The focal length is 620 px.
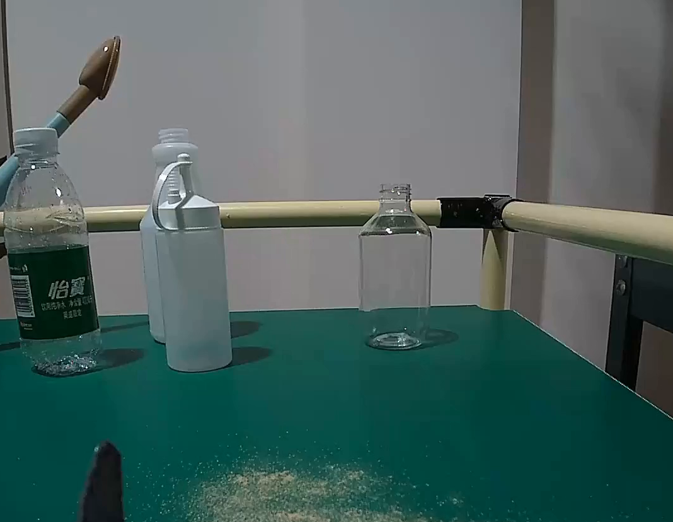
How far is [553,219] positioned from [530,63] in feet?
4.442

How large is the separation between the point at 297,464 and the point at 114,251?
4.933 ft

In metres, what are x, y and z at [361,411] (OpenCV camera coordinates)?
(0.015, 0.091, 0.372)

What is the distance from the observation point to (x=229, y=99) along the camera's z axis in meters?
1.645

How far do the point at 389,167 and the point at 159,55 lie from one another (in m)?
0.669

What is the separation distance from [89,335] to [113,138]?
4.254ft

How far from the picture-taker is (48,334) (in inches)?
17.78

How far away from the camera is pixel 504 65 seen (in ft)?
4.865

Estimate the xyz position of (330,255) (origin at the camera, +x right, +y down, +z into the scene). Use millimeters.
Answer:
(-15, -20, 1549)

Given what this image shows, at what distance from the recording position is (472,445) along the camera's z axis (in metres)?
0.317

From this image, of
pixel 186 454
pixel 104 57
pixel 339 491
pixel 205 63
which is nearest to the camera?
pixel 339 491

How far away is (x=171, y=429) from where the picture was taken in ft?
1.141

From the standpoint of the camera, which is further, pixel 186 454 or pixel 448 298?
pixel 448 298

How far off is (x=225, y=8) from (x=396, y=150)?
1.927 feet

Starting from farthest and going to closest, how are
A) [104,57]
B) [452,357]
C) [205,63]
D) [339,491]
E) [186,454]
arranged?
[205,63] > [104,57] > [452,357] > [186,454] > [339,491]

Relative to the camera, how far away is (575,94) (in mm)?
1700

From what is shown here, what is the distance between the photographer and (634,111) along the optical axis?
5.614 feet

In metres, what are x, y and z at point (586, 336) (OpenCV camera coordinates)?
(0.737, 0.209, 1.768)

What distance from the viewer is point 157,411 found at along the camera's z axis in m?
0.379

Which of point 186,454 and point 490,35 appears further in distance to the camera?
point 490,35

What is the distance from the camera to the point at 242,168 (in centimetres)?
166.4

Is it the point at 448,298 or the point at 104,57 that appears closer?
the point at 104,57

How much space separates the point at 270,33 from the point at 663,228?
1465 millimetres
